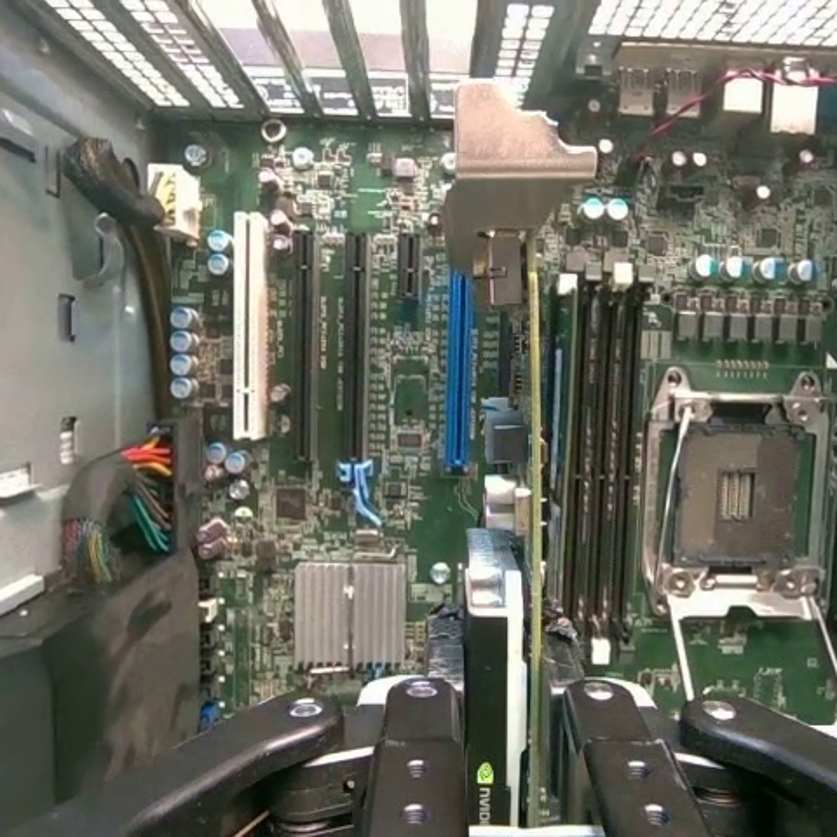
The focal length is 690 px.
sensor-to-ribbed silver heatsink located at (347,614) distance - 0.280 meters
the ribbed silver heatsink located at (347,614) breadth - 0.045 meters
distance from the ribbed silver heatsink located at (347,614) to the motherboard located at (415,421) - 0.084 meters
estimated depth of the motherboard located at (415,421) - 0.279 meters
